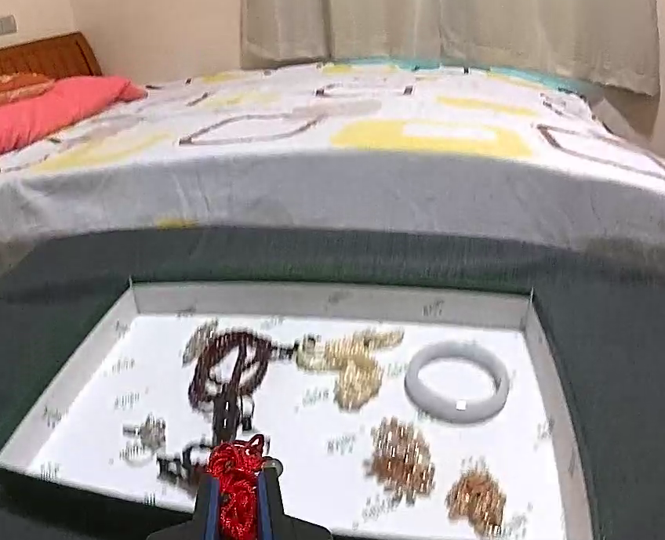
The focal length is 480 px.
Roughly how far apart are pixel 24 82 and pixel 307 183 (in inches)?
51.36

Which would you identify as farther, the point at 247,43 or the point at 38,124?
the point at 247,43

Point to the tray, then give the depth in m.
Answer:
[557,404], 0.259 m

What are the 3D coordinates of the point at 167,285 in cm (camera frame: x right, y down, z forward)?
(-13.5, 1.1, 38.0)

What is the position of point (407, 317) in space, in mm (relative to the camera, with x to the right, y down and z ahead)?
(57, 34, 359)

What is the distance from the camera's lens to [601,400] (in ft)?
0.94

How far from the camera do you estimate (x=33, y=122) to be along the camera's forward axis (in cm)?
116.8

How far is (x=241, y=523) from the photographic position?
0.11 m

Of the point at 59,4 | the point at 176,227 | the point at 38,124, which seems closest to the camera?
the point at 176,227

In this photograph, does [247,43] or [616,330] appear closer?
[616,330]

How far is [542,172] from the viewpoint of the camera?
19.63 inches

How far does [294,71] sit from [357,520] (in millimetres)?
1684

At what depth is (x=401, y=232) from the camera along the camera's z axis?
21.01 inches

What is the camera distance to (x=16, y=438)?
232 mm

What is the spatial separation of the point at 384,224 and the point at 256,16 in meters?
1.61

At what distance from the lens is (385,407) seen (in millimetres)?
284

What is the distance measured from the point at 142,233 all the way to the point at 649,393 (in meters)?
0.59

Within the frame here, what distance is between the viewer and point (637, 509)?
0.21 m
